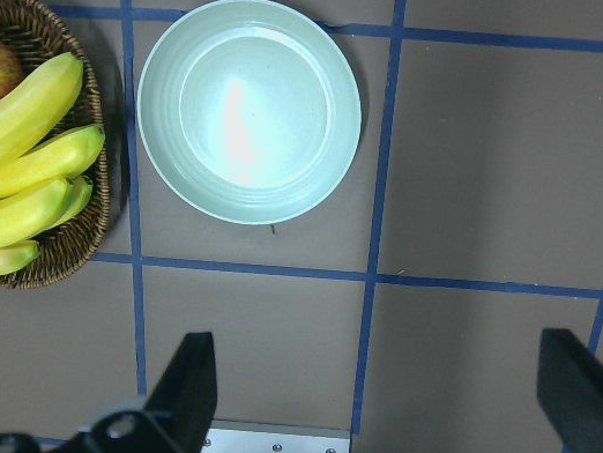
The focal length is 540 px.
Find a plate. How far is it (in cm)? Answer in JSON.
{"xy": [250, 106], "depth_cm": 48.7}
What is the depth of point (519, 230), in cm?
52.5
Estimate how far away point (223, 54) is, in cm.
47.3
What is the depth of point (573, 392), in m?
0.123
